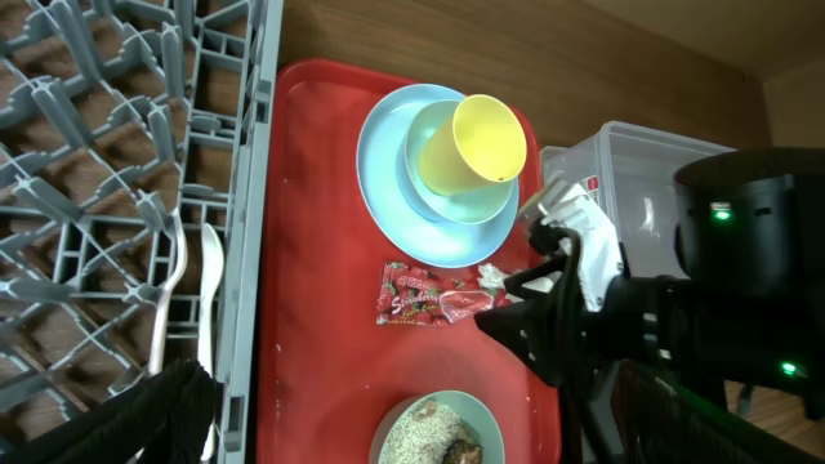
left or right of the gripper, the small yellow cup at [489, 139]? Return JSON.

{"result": "right"}

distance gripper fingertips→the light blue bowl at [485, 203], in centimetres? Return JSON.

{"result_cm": 31.9}

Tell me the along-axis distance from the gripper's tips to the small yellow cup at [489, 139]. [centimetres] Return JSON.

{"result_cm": 28.1}

